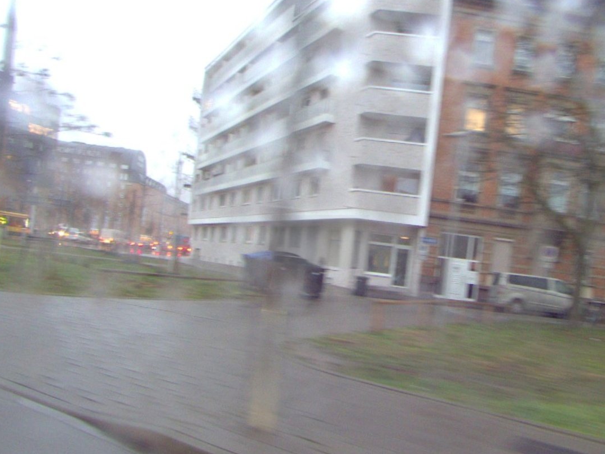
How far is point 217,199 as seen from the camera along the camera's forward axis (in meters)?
57.6

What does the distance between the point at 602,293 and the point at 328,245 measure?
16.4m

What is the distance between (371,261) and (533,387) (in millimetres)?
24752

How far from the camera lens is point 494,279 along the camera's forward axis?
97.8ft

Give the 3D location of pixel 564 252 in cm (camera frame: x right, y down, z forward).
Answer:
(1473, 133, 2972)

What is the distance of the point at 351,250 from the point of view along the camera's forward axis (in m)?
32.0

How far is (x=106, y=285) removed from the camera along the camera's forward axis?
16.5m

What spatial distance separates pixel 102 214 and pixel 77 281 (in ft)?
118

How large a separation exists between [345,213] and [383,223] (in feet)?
7.33

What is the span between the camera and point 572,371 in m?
8.96

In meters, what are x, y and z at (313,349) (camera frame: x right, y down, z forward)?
(0.18, 1.88, 8.77)

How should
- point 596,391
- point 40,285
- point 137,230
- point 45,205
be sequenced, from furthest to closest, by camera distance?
point 137,230 → point 45,205 → point 40,285 → point 596,391

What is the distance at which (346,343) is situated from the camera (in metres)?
9.66

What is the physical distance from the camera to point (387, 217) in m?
30.6

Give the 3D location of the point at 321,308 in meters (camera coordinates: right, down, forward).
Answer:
(0.61, 2.49, 17.57)

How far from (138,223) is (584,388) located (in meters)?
28.2

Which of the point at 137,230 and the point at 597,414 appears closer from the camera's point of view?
the point at 597,414

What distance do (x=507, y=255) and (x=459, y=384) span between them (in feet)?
82.2

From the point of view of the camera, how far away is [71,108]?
609 inches

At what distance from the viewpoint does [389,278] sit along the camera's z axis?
31583mm

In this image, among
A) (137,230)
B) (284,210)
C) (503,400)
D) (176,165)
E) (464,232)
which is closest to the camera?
(503,400)

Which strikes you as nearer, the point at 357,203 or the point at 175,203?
the point at 175,203

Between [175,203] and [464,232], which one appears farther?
[464,232]
